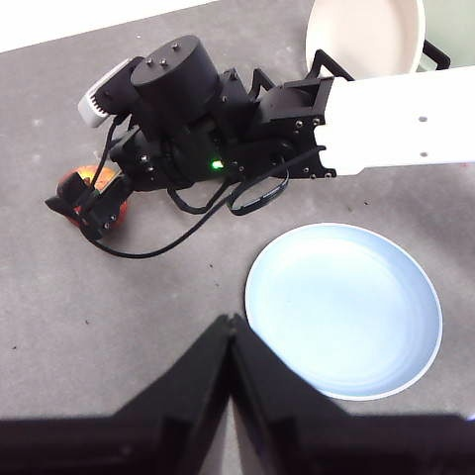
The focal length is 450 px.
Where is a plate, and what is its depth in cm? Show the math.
Pixel: (343, 306)
Edges: (276, 238), (416, 379)
Size in pixels = sqrt((416 - 276)**2 + (379 - 238)**2) = 199 px
Physical size ~ 19.7 cm
Depth = focal length * physical size / size in pixels = 450 * 19.7 / 199 = 44.5 cm
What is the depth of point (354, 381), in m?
0.430
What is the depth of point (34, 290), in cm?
49.0
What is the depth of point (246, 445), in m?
0.096
